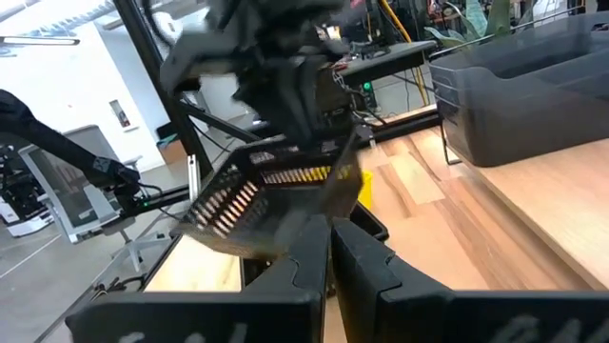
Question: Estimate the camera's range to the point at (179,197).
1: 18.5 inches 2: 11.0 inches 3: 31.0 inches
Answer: 3: 31.0 inches

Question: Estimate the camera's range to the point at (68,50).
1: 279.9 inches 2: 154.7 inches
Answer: 2: 154.7 inches

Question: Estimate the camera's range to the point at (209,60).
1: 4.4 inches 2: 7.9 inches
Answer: 2: 7.9 inches

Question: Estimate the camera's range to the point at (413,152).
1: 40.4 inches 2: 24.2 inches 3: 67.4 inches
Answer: 2: 24.2 inches

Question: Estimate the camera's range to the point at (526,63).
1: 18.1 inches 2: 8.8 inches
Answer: 1: 18.1 inches

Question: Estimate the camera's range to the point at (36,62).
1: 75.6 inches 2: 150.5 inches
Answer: 2: 150.5 inches

